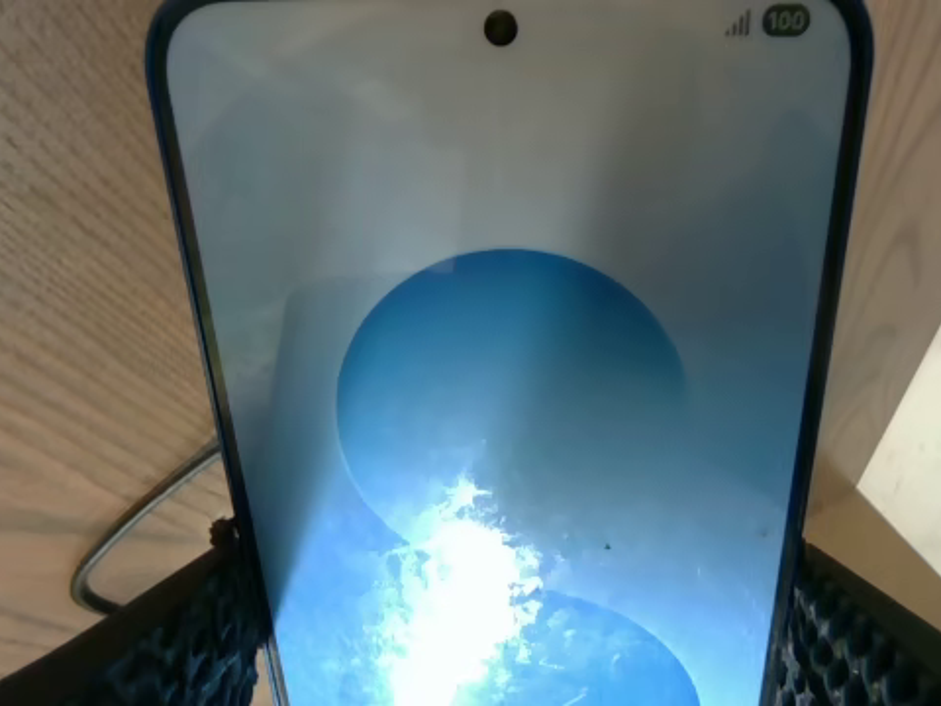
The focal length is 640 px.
Q: Say the move that gets the fingers lined up with the phone @ (510, 353).
A: Left: 0.1 centimetres, up: 3.9 centimetres
